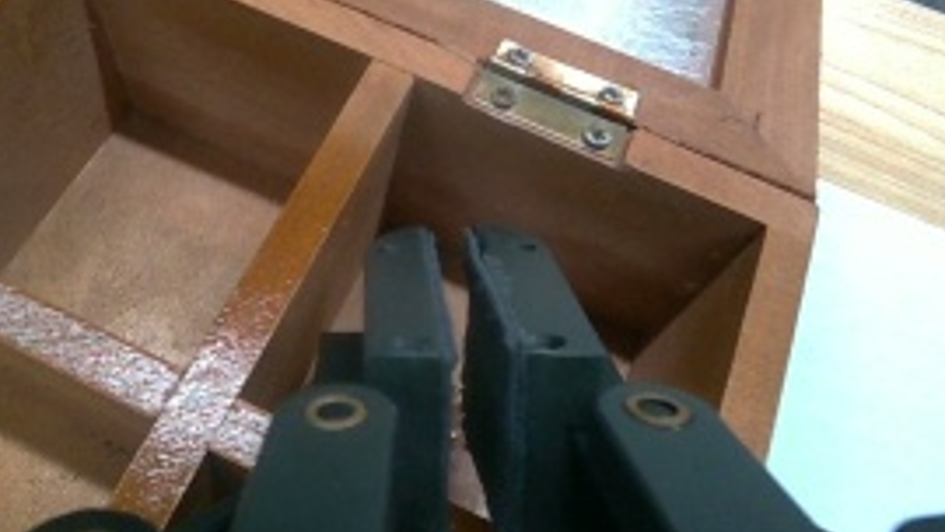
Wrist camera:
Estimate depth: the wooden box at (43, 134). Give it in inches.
5.6 inches
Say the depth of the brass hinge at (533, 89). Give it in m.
0.120 meters
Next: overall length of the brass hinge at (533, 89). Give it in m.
0.025 meters
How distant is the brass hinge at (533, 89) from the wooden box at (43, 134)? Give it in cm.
9.0 centimeters
